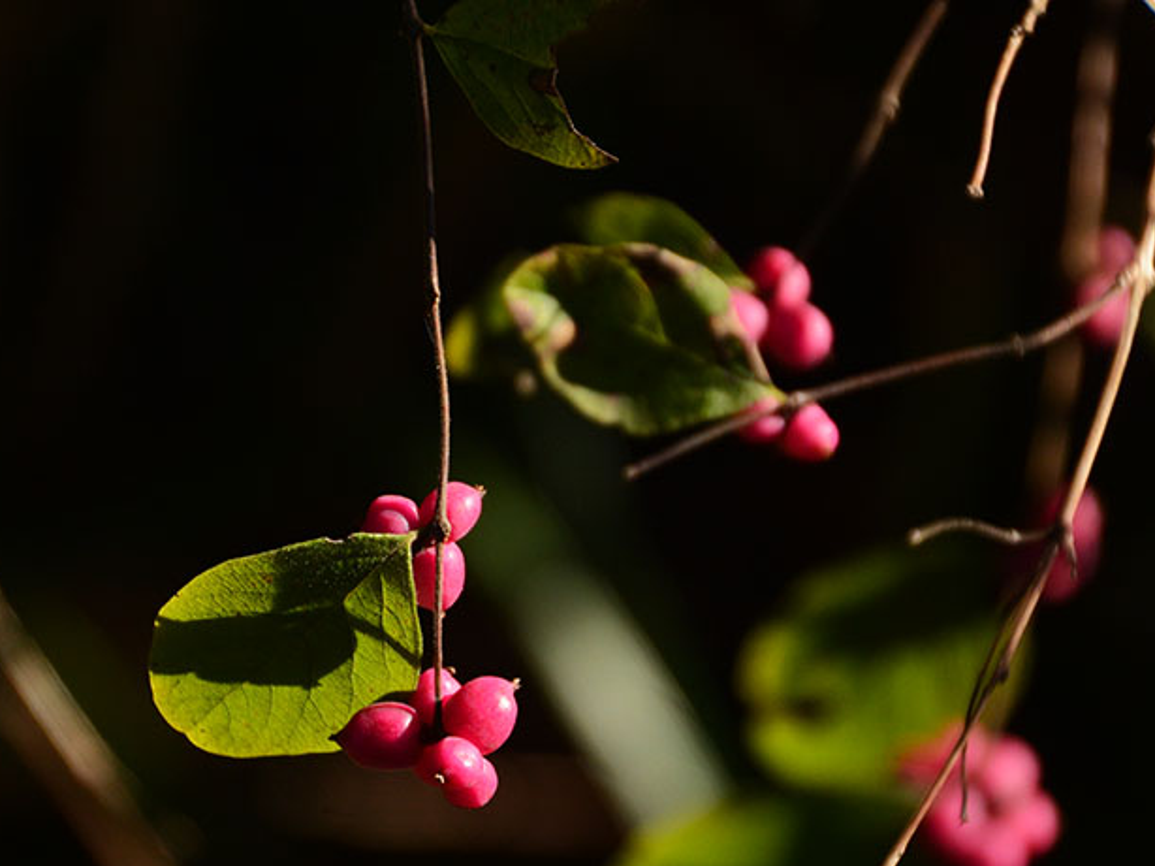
Of the two, the berry cluster @ (787, 351) and the spot at pixel (826, 622), the one nearest the camera is the berry cluster @ (787, 351).
Looking through the camera, the spot at pixel (625, 311) is about 168 millimeters away.
The camera's distance to the spot at pixel (262, 665) comes out to 151 millimeters.
From the look of it, the spot at pixel (1097, 848) is 303 millimeters from the camera.
Taking depth into account, the berry cluster @ (787, 351) and the spot at pixel (826, 622) are 44 millimeters apart.
Taking depth into account, the spot at pixel (1097, 848) and the spot at pixel (625, 311) are 169 millimeters apart.
